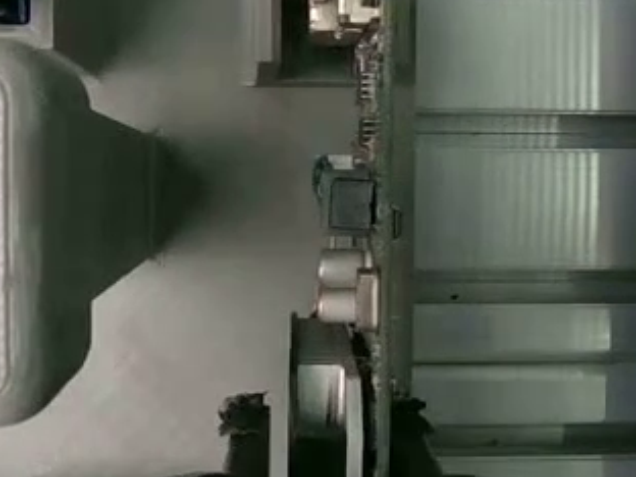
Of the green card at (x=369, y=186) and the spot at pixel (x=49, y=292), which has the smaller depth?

spot at pixel (x=49, y=292)

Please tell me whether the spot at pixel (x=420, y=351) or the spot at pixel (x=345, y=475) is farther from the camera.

spot at pixel (x=420, y=351)

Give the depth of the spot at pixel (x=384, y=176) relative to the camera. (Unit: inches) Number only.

5.2

